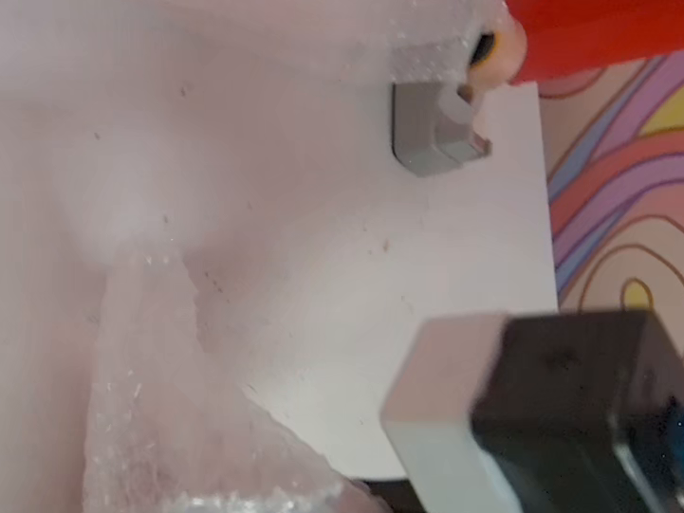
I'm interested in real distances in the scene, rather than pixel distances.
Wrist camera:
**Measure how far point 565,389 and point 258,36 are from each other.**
23.0 cm

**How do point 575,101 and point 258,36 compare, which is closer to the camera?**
point 258,36

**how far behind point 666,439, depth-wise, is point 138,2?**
10.8 cm

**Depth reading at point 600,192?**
71.8 cm

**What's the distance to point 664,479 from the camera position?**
13.0 cm

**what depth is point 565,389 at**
12.9 cm

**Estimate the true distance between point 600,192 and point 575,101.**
8.7 cm

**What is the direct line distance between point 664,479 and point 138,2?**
21.5 cm

